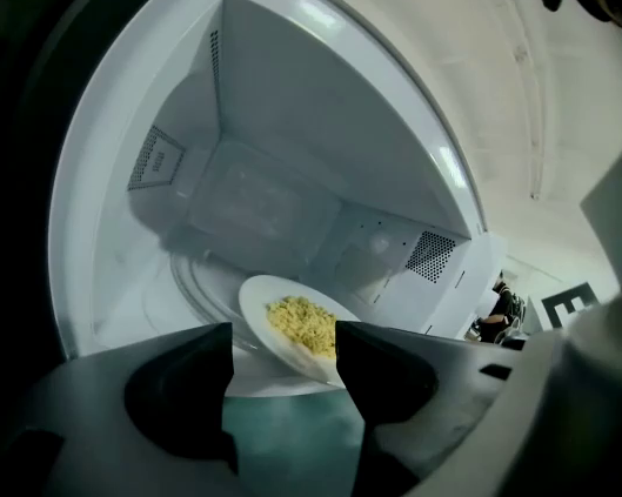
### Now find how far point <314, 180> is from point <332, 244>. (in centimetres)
14.0 cm

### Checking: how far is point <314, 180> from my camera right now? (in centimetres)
34.3 cm

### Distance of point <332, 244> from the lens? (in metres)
0.380 m

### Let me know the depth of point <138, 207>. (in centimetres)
11.6 cm

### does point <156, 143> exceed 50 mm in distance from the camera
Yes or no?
Yes

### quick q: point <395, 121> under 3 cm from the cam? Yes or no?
No

